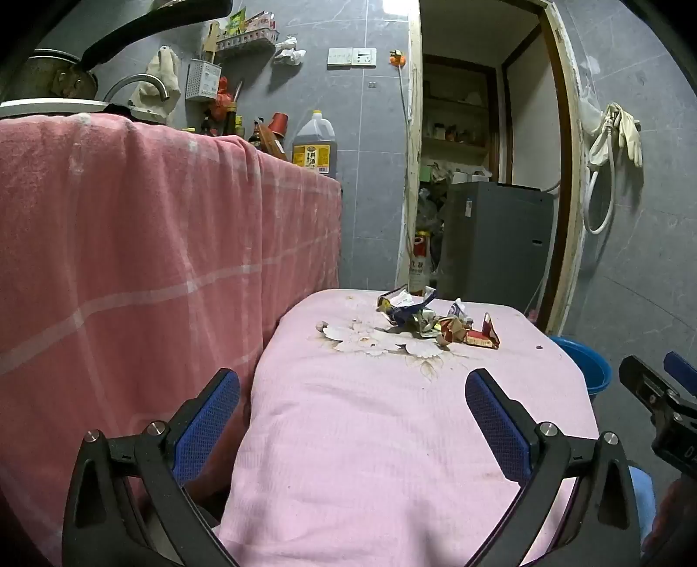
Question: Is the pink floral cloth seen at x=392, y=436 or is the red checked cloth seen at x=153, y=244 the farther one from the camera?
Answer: the pink floral cloth

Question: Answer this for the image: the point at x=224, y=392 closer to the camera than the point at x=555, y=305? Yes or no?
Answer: yes

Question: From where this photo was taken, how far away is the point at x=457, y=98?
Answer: 65.8 inches

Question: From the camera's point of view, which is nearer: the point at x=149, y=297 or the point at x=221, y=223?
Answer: the point at x=149, y=297

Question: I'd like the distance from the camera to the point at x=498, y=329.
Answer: 15.9 inches

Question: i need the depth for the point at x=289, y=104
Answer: 29.9 inches

